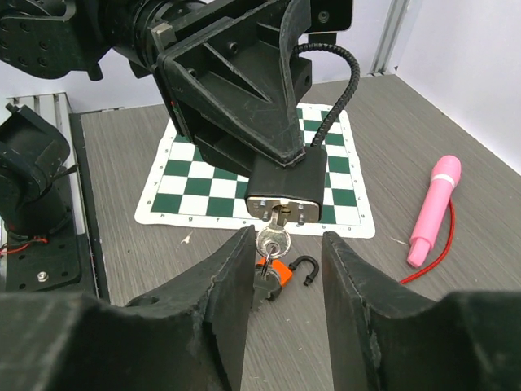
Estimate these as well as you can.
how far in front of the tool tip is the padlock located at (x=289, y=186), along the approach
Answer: 1.6 cm
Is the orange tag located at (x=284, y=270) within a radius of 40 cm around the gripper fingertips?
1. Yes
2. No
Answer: 1
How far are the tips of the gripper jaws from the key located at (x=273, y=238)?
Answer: 0.5 cm
